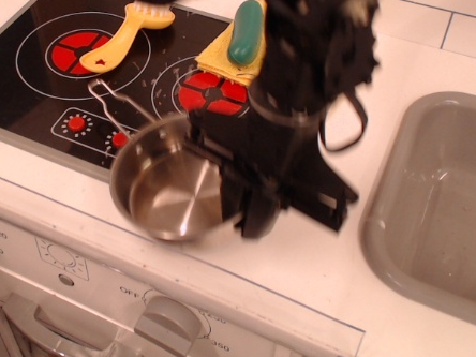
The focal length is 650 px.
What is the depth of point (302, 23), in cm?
30.1
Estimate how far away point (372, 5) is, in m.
0.267
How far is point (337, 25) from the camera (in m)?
0.261
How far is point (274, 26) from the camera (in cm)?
29.7
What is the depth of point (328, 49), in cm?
27.2
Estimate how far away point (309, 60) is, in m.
0.285
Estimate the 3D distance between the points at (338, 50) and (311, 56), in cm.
1.4
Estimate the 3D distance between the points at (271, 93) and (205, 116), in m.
0.058
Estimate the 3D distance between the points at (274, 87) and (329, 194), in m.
0.067
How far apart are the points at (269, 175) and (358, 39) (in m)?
0.110
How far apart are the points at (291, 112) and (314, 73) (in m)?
0.024
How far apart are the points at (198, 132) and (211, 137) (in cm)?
0.8
